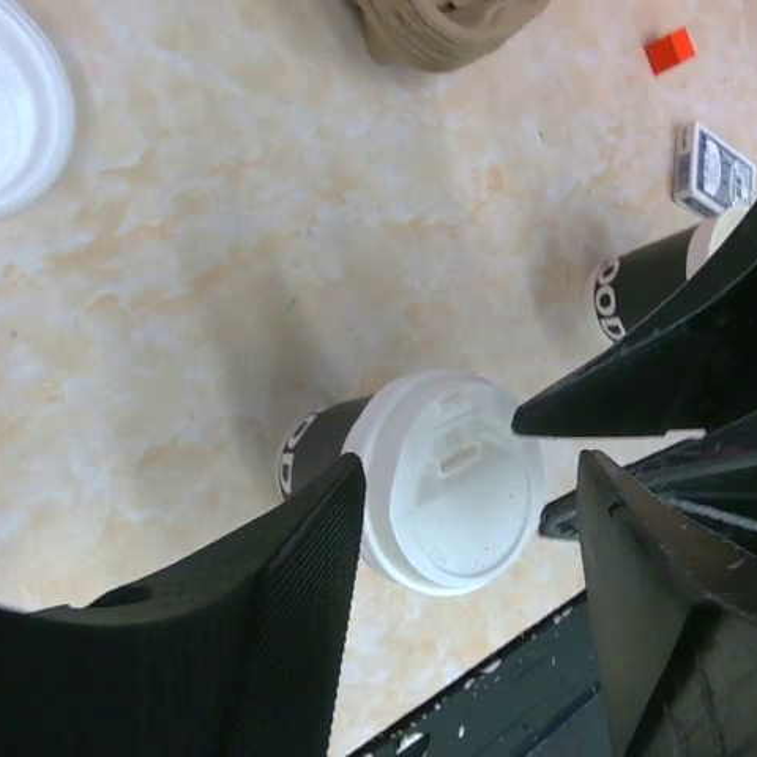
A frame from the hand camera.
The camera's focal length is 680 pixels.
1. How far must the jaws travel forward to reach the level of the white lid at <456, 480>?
2.2 in
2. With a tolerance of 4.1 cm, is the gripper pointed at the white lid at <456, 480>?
no
